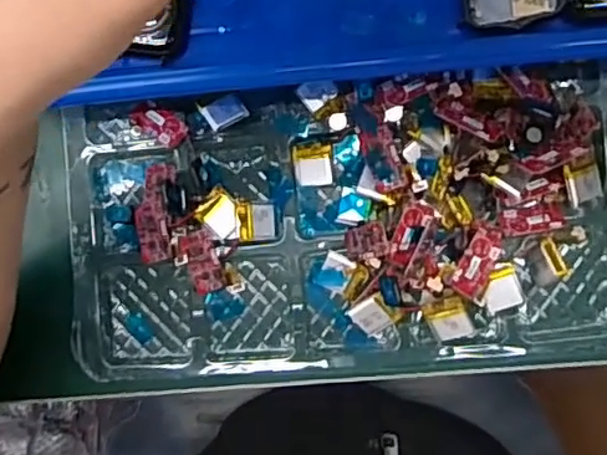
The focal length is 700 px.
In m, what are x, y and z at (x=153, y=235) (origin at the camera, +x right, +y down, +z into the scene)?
(-0.071, 0.004, 0.332)

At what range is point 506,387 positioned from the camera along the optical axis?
53.4 cm

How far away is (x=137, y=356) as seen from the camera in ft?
1.136

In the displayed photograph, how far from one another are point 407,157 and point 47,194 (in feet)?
0.587

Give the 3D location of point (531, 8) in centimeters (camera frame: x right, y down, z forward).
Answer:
(10.0, -9.7, 31.5)

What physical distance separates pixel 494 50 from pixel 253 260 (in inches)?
5.80

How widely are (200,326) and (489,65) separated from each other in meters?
0.182

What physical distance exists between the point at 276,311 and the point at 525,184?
129mm

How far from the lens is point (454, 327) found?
326mm

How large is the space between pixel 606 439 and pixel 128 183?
2.022 ft

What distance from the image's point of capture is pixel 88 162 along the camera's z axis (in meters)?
0.339

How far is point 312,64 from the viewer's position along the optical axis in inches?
13.12

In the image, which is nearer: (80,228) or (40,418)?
(80,228)

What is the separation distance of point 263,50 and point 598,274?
0.188 metres

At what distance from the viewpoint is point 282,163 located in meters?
0.336

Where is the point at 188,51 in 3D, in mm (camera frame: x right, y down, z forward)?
(-54, -82, 326)

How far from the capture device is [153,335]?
351 millimetres

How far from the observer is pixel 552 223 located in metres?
0.319

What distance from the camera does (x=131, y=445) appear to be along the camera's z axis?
0.523 m

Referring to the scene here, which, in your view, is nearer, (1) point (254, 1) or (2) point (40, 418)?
(1) point (254, 1)
